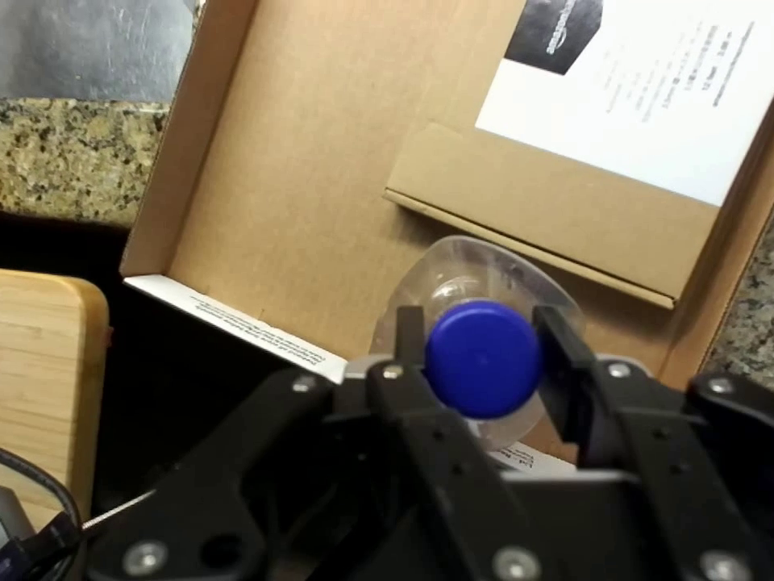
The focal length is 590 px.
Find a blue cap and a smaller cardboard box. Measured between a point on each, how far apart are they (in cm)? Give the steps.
Blue cap: at (484, 357), depth: about 15.0 cm
Smaller cardboard box: at (598, 99), depth: about 29.9 cm
Offset in the image plane: about 14.2 cm
Depth offset = 29.9 - 15.0 = 14.9 cm
Straight-line distance = sqrt(offset in the image plane^2 + depth offset^2) = sqrt(14.2^2 + 14.9^2) = 20.6 cm
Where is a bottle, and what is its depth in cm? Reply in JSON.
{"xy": [476, 287], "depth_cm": 19.1}
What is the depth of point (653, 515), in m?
0.081
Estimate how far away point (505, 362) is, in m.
0.150
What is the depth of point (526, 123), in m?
0.310
